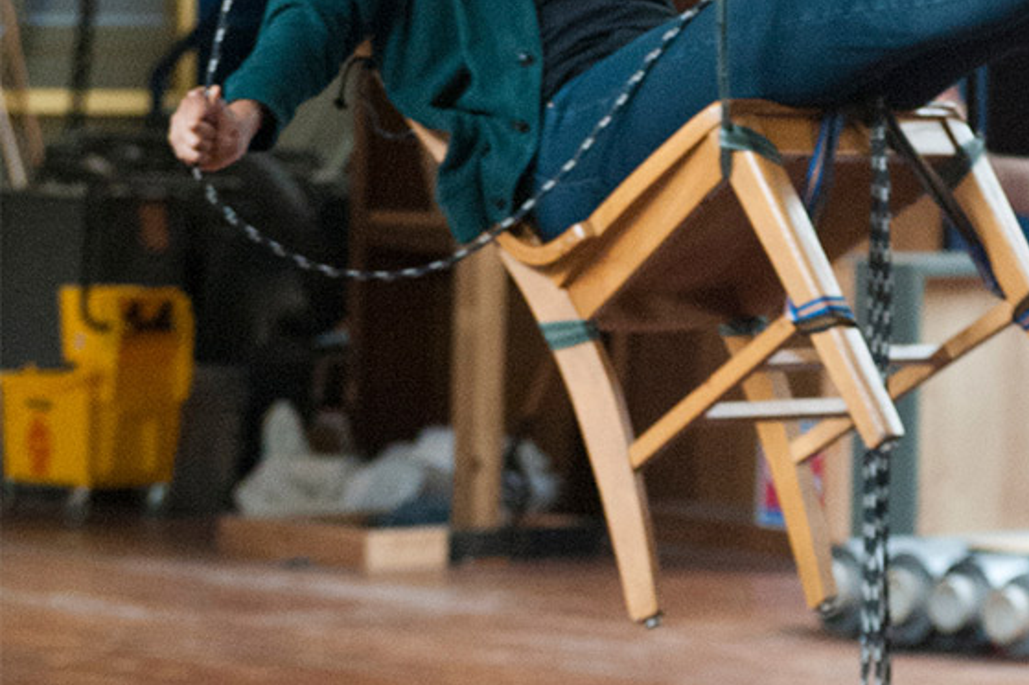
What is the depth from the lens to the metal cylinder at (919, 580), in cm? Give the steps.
Edges: (919, 536), (919, 644)
Real span parallel to the image plane ≈ 21.9 cm
Span in the image = 644 - 536 = 108 px
Focal length ≈ 5600 px
Distance from the camera = focal length * real span / span in the image = 5600 * 21.9 / 108 = 1135.6 cm
